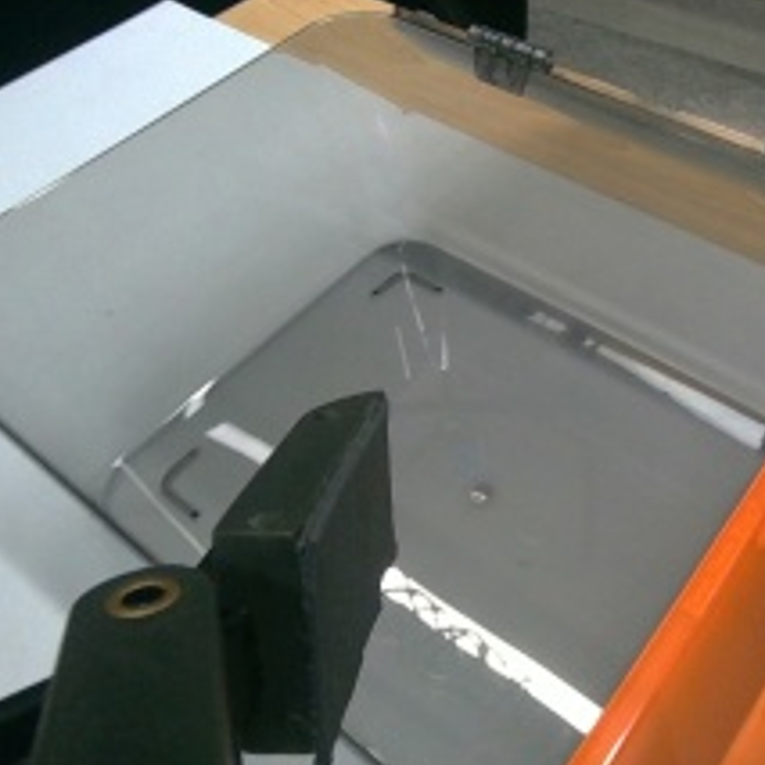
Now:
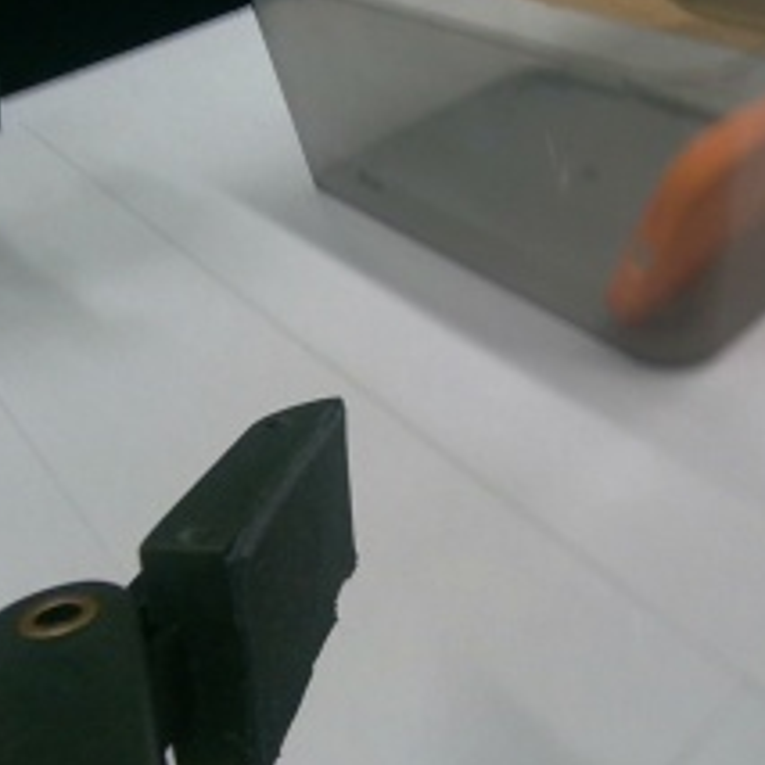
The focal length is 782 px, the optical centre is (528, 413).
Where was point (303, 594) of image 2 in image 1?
on the gripper
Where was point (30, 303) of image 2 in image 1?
out of view
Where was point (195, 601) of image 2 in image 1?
on the gripper
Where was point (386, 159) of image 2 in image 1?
hidden
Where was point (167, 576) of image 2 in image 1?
on the gripper
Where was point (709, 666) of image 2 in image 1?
out of view
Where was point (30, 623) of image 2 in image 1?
on the gripper
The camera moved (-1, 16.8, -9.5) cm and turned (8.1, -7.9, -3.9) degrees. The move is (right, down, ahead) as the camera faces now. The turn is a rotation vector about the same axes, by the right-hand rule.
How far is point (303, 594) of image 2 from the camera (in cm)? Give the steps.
Match in image 1: it moves with the camera, so can't triangulate
Estimated depth ~ 8.2 cm
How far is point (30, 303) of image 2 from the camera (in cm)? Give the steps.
Match in image 1: out of view, so can't triangulate
Estimated depth ~ 32.6 cm
